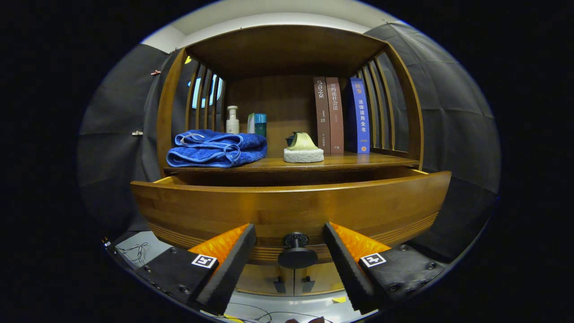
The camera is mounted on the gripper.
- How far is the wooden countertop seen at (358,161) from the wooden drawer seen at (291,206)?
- 174 mm
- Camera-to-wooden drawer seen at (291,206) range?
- 140 mm
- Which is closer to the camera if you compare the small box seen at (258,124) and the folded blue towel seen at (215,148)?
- the folded blue towel
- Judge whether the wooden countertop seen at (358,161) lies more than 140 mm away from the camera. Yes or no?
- yes
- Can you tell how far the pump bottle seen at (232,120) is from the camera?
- 419 mm
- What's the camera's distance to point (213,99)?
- 406 mm
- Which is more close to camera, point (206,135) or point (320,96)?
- point (206,135)
